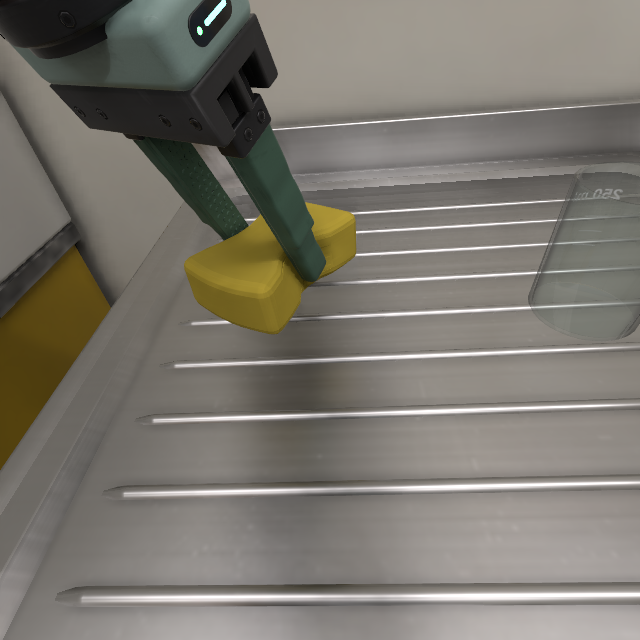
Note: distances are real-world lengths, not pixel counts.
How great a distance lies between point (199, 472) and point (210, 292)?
0.325 feet

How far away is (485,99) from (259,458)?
503mm

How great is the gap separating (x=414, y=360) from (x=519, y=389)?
0.07 metres

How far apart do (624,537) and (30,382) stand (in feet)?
2.01

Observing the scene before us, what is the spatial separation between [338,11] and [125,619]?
1.785 ft

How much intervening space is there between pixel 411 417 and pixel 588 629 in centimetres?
11.0

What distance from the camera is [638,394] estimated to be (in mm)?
219

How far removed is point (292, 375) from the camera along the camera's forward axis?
0.25 metres

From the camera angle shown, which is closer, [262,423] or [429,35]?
[262,423]

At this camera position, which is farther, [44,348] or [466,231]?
[44,348]

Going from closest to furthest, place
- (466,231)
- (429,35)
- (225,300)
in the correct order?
(225,300), (466,231), (429,35)

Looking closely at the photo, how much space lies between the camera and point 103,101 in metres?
0.13

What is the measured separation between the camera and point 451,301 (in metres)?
0.29

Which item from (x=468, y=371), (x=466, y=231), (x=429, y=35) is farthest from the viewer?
(x=429, y=35)

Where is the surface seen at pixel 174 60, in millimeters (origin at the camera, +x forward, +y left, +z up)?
(101, 40, 71)

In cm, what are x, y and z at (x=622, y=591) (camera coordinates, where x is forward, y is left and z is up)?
(14.8, -12.2, -10.9)

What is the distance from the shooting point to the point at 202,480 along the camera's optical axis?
19.8cm

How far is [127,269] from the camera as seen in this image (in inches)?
25.22

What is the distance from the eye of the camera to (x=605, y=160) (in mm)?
473

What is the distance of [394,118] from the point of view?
46.8 centimetres

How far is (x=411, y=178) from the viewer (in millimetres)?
477

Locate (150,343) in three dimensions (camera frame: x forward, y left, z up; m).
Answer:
(0.282, 0.130, -0.018)

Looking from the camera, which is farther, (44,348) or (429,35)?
(44,348)
